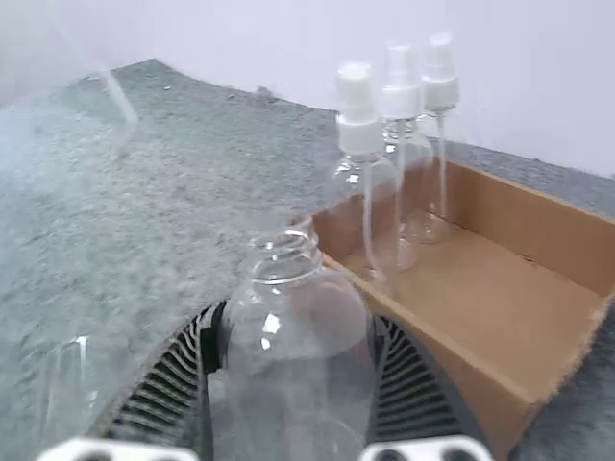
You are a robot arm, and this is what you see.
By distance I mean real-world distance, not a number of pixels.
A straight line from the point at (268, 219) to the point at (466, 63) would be 0.243 m long.
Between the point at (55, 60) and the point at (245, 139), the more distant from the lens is the point at (55, 60).
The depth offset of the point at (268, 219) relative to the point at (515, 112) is -0.056 m.
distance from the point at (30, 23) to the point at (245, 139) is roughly 0.609 m
